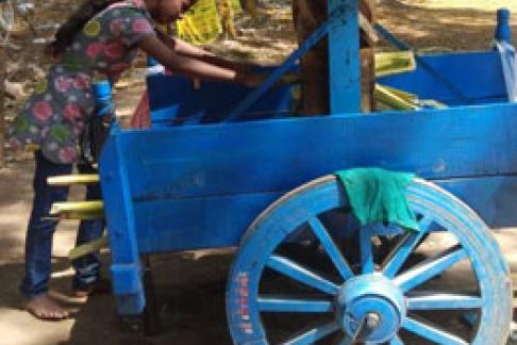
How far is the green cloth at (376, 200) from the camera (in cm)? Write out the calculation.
Opposite edges: (336, 176), (414, 176)
Real size ≈ 22.6 cm
Size in the image = 414 - 336 = 78 px
Focal length ≈ 850 px
Depth = focal length * real size / size in the image = 850 * 22.6 / 78 = 246.3 cm
